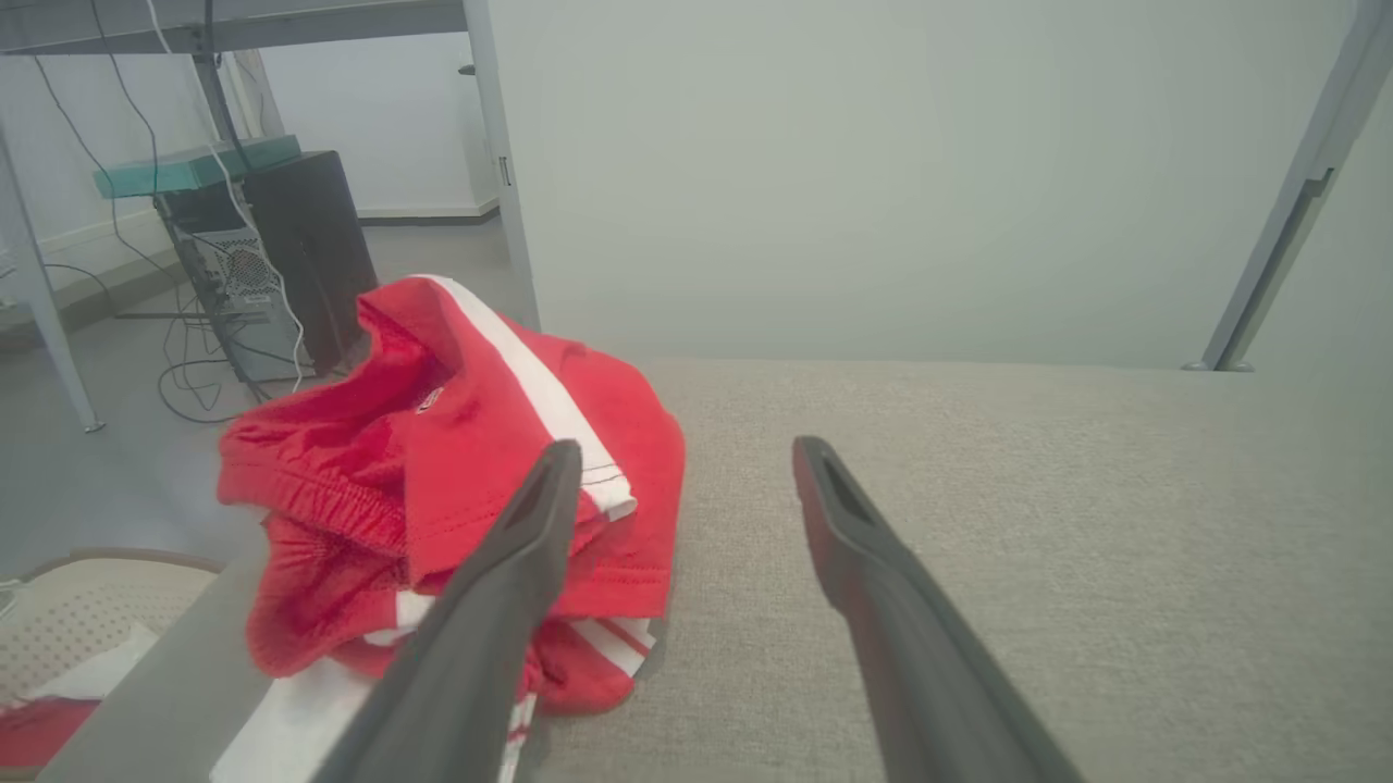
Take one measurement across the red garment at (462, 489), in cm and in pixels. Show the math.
Real size ≈ 17.6 cm
Endpoints: (223, 461), (676, 515)
Apparent size = √((676 − 223)² + (515 − 461)²) = 456 px
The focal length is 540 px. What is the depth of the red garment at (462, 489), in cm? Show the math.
Distance from the camera = focal length × real size ÷ apparent size = 540 × 17.6 ÷ 456 = 20.8 cm
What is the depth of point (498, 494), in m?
0.172
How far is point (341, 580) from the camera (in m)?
0.199
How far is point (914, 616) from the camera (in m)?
0.067
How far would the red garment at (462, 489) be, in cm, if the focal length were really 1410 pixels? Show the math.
Distance from the camera = focal length × real size ÷ apparent size = 1410 × 17.6 ÷ 456 = 54.4 cm
